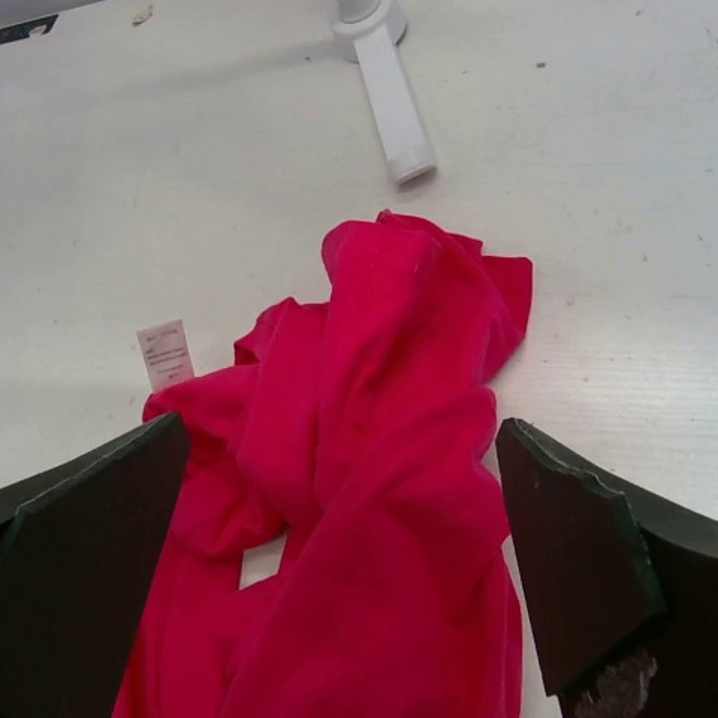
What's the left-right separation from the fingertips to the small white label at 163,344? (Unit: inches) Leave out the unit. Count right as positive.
-4.1

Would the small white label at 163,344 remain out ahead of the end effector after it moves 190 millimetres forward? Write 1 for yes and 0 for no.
0

